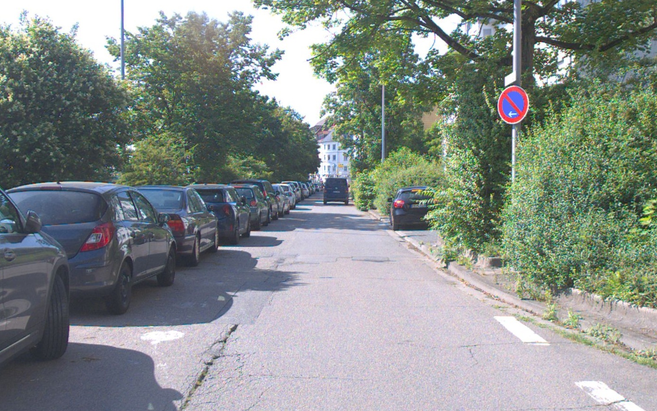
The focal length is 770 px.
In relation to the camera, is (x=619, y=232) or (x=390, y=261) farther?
(x=390, y=261)

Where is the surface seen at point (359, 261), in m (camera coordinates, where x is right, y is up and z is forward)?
(0.63, -1.07, 15.50)

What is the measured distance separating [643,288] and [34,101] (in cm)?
910

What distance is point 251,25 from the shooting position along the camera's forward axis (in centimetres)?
3228

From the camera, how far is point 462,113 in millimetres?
13903

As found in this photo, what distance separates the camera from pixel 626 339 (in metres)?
7.59

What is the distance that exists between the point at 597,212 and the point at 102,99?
8211 mm

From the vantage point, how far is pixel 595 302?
895 centimetres

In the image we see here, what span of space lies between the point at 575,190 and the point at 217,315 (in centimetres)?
494

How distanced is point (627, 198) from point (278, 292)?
4.92m

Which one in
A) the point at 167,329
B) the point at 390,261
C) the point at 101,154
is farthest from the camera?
the point at 390,261

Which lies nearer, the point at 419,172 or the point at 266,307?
the point at 266,307

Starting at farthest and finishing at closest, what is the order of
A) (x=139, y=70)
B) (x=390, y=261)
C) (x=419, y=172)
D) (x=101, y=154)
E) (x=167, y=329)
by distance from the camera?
(x=419, y=172), (x=139, y=70), (x=390, y=261), (x=101, y=154), (x=167, y=329)

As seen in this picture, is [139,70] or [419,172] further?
[419,172]

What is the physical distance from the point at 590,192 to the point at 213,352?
18.1ft

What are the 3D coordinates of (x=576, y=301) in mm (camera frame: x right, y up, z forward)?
(3009, -1108, 9278)

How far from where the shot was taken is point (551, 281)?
990 centimetres

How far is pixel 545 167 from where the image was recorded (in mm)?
10722

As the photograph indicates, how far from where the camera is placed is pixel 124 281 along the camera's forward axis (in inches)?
351

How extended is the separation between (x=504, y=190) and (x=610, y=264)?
175 inches

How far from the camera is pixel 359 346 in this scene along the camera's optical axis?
7.33 m

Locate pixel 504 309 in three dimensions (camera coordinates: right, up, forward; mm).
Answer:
(2190, -1230, 9560)

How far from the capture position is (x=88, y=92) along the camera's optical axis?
12.7 metres
